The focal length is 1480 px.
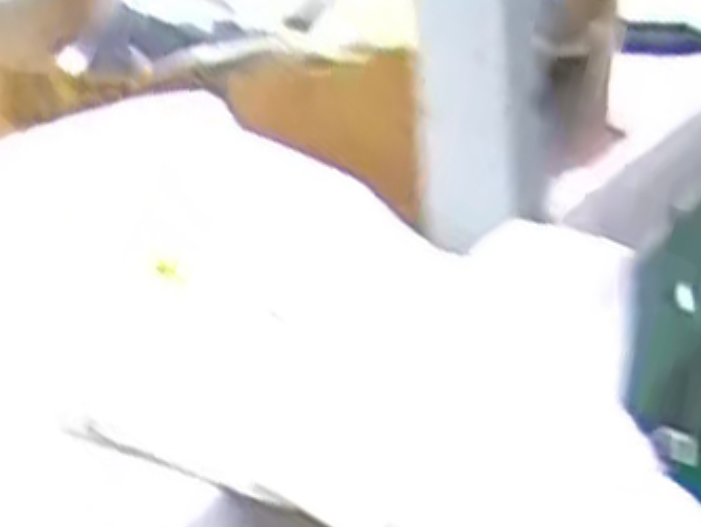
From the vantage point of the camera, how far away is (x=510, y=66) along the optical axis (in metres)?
0.577

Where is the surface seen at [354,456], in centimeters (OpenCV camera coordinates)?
(0.1, 6.2, 47.6)

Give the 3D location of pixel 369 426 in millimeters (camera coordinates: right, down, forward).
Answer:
(6, 54, 485)

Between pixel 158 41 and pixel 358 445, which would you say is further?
pixel 158 41

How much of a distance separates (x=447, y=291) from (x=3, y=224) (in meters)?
0.211

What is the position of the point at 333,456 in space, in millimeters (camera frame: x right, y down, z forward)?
(-5, 63, 478)

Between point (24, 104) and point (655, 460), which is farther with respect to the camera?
point (24, 104)

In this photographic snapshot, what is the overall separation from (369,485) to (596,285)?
0.099 metres

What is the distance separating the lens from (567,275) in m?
0.482

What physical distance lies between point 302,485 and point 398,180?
0.249 metres

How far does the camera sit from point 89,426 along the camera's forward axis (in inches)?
19.99

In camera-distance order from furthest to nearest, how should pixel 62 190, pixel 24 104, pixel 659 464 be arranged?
pixel 24 104
pixel 62 190
pixel 659 464

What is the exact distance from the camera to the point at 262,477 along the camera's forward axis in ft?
1.562

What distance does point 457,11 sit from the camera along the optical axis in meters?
0.578

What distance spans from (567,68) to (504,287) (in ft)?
0.918

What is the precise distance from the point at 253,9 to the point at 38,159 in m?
0.179

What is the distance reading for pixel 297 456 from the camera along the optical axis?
0.482 meters

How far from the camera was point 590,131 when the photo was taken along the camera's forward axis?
87.9 centimetres

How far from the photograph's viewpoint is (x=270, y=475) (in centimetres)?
47.6

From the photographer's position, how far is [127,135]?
2.068 ft

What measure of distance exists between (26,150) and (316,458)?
245mm

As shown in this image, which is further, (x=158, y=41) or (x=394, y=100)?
(x=158, y=41)

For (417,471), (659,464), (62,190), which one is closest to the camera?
(417,471)
